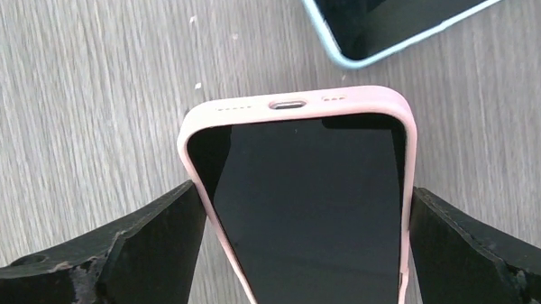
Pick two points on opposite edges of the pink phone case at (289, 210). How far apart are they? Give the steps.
Physical span ~ 7.1 cm
Opposite edges: (208, 213), (410, 206)
Span in the image = sqrt((410 - 208)**2 + (213 - 206)**2) = 202 px
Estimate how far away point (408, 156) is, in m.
0.121
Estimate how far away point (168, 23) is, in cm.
20.2
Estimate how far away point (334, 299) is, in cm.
17.3
